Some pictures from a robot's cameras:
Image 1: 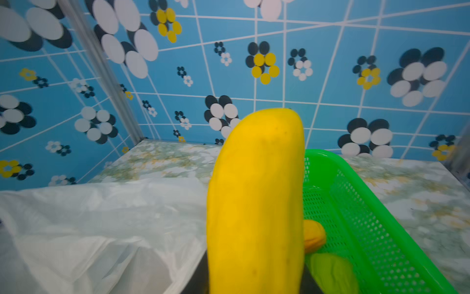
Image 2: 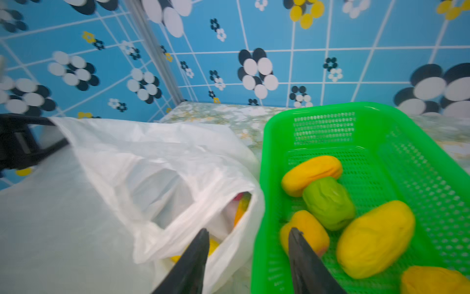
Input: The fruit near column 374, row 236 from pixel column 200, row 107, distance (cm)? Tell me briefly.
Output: ~69.2 cm
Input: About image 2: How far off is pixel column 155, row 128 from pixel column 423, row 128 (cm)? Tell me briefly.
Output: About 58.8 cm apart.
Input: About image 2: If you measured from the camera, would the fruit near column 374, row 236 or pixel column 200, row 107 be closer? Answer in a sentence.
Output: The closer one is the fruit near column 374, row 236.
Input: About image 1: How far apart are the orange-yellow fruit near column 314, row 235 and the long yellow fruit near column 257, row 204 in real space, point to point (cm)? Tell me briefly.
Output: 29.7 cm or so.
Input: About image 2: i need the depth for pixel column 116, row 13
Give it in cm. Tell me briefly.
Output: Somewhere near 60.2 cm.
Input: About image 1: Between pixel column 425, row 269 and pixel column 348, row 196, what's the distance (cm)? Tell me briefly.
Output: Close to 14.7 cm.
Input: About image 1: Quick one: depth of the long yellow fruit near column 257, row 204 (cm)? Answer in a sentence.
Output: I'd estimate 6.3 cm.
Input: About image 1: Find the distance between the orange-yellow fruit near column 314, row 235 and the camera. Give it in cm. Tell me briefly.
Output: Close to 29.9 cm.
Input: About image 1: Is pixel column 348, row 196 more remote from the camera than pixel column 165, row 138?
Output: No
